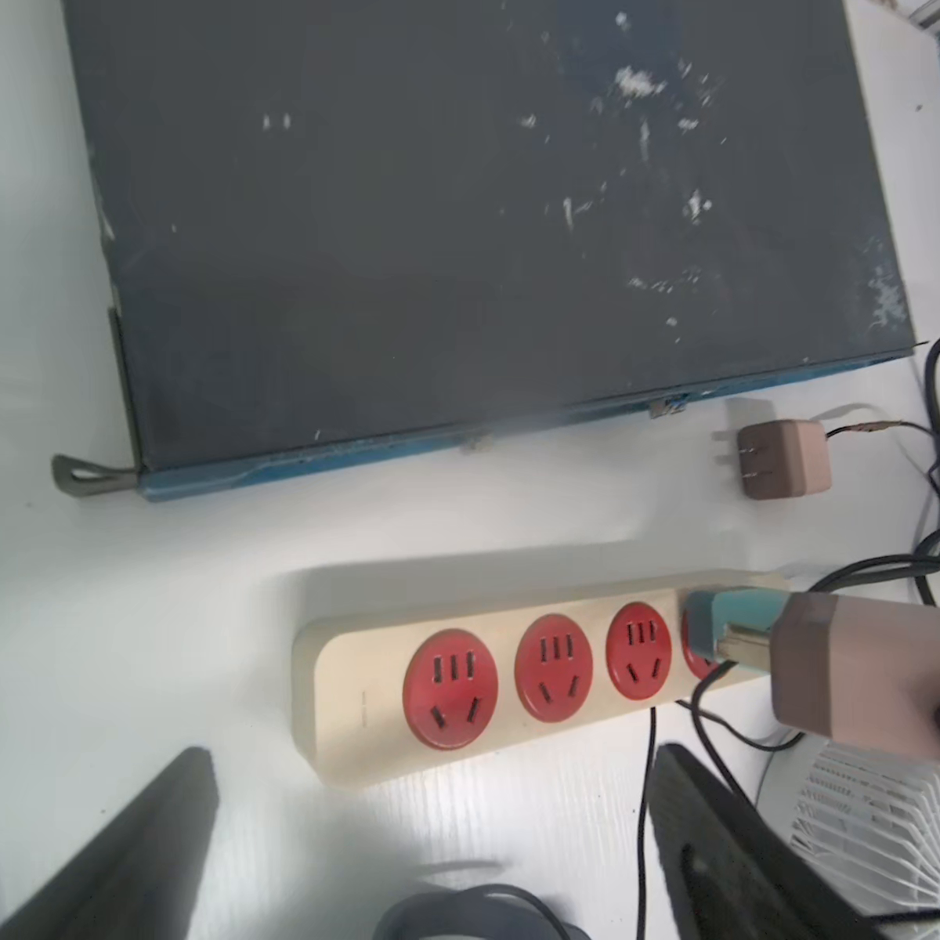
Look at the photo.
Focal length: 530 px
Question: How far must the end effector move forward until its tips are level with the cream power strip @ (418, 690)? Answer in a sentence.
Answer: Along the tool axis, the cream power strip @ (418, 690) sits beyond the tool tip by 2.5 inches.

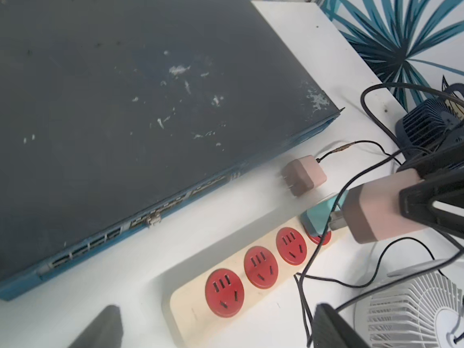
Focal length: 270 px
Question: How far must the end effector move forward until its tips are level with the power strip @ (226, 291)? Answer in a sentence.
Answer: Along the tool axis, the power strip @ (226, 291) sits beyond the tool tip by 4.0 inches.

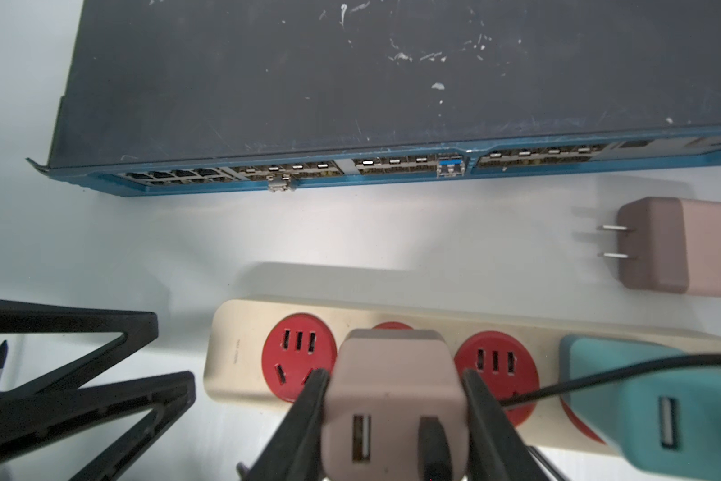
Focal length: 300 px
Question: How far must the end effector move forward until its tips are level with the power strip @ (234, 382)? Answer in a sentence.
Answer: Along the tool axis, the power strip @ (234, 382) sits beyond the tool tip by 1.3 inches.

